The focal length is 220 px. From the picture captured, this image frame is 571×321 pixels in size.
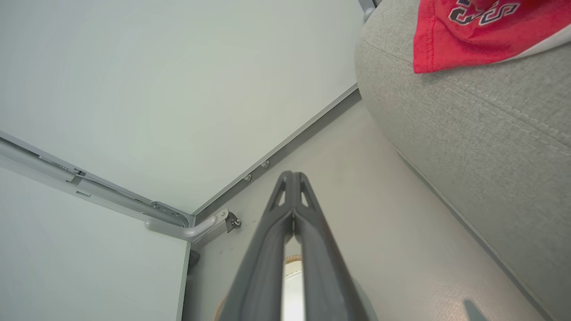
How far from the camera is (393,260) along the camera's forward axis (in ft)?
1.437

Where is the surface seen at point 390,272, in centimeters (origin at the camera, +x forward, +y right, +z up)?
(43.0, 21.0, -22.5)

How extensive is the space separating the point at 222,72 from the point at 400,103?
0.481 metres

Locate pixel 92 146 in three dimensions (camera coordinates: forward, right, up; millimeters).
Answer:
(648, -585, 40)

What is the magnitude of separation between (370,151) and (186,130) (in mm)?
555

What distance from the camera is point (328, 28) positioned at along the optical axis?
1.881 ft

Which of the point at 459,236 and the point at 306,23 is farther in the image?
the point at 306,23

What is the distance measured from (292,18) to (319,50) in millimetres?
111

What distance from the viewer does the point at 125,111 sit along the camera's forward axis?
0.606 m

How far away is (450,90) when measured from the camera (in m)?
0.197

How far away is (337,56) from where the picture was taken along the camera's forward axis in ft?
2.046

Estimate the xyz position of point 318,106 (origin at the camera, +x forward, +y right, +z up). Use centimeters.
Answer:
(71.6, 11.0, 17.2)

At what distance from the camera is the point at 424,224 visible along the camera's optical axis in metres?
0.435

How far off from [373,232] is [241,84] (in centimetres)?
51.5

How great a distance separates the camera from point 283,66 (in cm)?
61.4

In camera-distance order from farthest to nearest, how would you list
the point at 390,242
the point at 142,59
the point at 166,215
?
the point at 166,215 > the point at 142,59 > the point at 390,242

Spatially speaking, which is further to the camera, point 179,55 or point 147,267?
point 147,267

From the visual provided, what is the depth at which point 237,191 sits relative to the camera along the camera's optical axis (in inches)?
37.23

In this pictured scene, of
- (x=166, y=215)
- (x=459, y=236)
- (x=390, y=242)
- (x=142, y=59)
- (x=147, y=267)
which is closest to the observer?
(x=459, y=236)

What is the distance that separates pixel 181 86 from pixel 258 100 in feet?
0.713

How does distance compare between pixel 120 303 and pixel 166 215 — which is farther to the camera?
pixel 166 215

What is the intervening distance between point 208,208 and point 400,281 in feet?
2.729

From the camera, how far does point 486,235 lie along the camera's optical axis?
24.9 cm
